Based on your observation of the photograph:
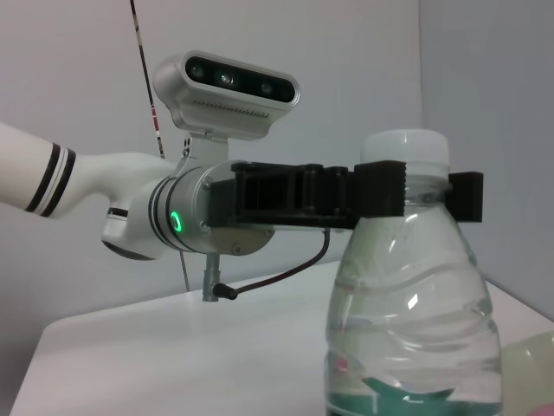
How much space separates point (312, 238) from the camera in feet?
2.754

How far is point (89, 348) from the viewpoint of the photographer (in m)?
0.663

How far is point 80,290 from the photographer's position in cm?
76.2

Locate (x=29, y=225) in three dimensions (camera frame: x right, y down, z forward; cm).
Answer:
(-34.5, 2.3, 72.1)

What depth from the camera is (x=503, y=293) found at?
2.227 feet

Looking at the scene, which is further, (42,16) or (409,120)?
(409,120)

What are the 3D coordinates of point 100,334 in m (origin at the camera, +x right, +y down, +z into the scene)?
(-0.240, 0.165, 0.696)

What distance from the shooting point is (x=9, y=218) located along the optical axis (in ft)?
2.336

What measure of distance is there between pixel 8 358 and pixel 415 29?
2.506 feet

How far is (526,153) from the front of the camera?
2.018ft

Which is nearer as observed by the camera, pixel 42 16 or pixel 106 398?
pixel 106 398

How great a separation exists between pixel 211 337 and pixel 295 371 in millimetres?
136

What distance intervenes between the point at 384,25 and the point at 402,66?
0.218 feet

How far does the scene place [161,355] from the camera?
2.061 feet

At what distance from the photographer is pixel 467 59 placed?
0.695m

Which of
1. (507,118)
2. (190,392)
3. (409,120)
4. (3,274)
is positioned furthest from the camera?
(409,120)

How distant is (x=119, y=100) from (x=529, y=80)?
1.671 feet

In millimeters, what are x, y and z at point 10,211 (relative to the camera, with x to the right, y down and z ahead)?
(-365, 4, 710)

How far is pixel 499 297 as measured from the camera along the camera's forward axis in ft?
2.201

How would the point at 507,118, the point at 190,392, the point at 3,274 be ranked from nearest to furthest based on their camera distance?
the point at 190,392
the point at 507,118
the point at 3,274

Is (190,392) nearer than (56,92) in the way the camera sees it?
Yes

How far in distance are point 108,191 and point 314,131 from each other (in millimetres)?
464

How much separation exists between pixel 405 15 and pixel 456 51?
111 millimetres
